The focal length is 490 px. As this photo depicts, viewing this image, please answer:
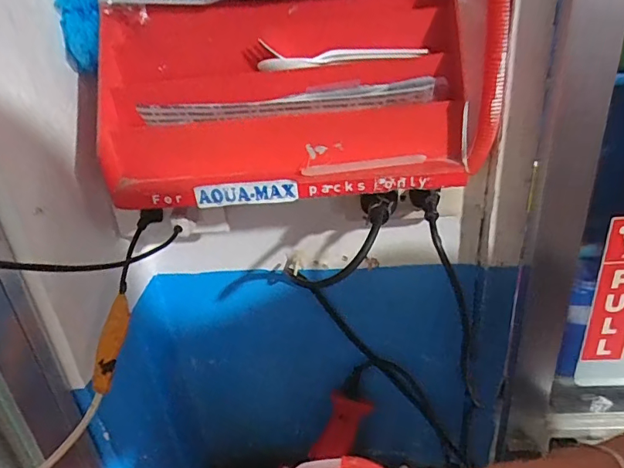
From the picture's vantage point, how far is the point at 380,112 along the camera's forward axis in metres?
0.39

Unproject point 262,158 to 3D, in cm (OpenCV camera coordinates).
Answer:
(-4.4, -6.7, 43.5)

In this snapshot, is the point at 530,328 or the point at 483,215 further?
the point at 530,328

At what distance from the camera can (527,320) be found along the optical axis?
0.64 meters

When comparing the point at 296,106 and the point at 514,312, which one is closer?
the point at 296,106

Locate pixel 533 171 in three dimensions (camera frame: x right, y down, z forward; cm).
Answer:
(23.8, -6.7, 52.2)

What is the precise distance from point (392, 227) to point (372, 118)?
212mm

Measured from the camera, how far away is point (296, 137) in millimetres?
407

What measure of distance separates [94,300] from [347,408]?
384 mm

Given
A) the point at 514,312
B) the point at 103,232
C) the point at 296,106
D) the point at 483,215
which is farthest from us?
the point at 514,312

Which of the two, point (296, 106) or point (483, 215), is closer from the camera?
point (296, 106)

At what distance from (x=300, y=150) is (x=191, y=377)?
1.448 ft

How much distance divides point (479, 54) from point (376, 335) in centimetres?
38.8

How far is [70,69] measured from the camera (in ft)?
1.48

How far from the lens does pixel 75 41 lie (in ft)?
1.44

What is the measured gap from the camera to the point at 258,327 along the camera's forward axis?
0.68 meters

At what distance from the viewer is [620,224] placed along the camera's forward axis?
508 mm

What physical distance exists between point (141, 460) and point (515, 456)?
48.7cm

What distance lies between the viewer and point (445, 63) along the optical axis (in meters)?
0.40

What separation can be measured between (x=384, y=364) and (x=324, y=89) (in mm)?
435

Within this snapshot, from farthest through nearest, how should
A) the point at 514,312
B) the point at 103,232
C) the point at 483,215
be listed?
1. the point at 514,312
2. the point at 483,215
3. the point at 103,232

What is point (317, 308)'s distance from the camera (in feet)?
2.12

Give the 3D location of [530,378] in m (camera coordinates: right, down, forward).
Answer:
(0.308, 0.203, 0.682)
